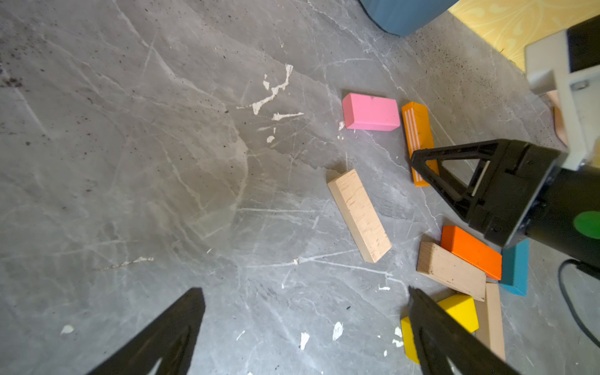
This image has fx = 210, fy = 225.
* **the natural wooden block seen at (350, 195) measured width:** 0.03 m
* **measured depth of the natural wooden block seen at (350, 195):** 0.18 m
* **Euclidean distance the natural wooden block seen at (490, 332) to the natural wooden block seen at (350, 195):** 0.21 m
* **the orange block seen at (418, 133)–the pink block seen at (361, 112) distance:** 0.08 m
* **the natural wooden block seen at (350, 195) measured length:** 0.07 m
